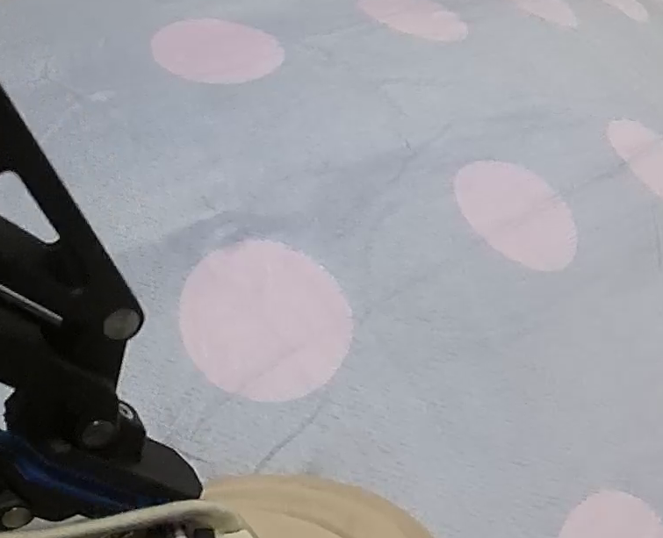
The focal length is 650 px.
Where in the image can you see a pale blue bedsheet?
(457, 103)

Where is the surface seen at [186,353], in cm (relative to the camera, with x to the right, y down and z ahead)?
(-5.3, 3.1, 23.4)

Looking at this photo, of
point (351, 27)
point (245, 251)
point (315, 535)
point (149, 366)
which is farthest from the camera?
point (351, 27)

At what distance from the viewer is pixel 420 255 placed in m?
0.289

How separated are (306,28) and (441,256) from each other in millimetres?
178

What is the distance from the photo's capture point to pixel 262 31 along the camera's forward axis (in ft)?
1.222

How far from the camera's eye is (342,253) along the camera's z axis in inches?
10.97

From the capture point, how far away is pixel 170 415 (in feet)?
0.714

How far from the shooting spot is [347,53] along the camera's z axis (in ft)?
1.226

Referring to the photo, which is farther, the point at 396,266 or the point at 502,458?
the point at 396,266

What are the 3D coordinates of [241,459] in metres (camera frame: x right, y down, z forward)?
(-0.030, 0.064, 0.214)

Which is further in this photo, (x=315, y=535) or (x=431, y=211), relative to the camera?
(x=431, y=211)

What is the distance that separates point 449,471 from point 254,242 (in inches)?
4.74

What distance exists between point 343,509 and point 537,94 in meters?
0.325

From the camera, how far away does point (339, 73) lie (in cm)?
36.0

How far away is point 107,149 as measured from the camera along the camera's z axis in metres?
0.289

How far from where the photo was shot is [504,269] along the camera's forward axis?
29.6cm

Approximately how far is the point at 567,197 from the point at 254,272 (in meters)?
0.184
